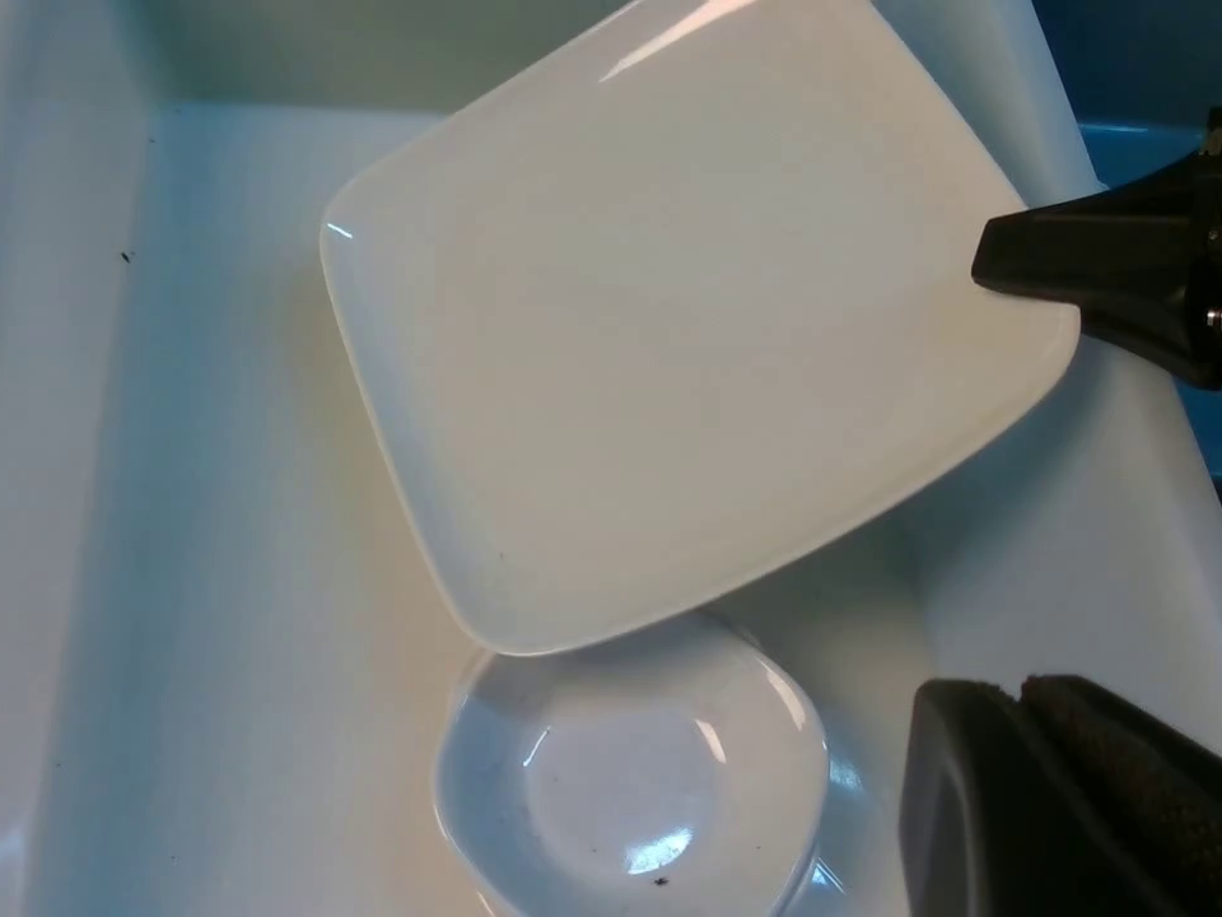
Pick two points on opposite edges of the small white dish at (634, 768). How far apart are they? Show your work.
Real span: about 13.9 cm
Opposite edges: (437, 766), (828, 766)
Span in pixels = 828 - 437 = 391 px
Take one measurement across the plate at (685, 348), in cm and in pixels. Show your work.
Real span: about 22.3 cm
Opposite edges: (385, 451), (979, 144)
Span in pixels = sqrt((979 - 385)^2 + (451 - 144)^2) = 669 px
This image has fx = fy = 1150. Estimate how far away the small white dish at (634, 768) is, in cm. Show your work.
Depth = focal length * real span / span in pixels = 1150 * 13.9 / 391 = 40.9 cm
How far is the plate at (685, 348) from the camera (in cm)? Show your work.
Depth = focal length * real span / span in pixels = 1150 * 22.3 / 669 = 38.3 cm
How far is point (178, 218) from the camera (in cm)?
52.4
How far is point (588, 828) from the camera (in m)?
0.414
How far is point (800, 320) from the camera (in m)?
0.365
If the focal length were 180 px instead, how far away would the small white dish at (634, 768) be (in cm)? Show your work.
Depth = focal length * real span / span in pixels = 180 * 13.9 / 391 = 6.4 cm
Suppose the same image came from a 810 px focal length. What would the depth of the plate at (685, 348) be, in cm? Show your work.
Depth = focal length * real span / span in pixels = 810 * 22.3 / 669 = 27.0 cm
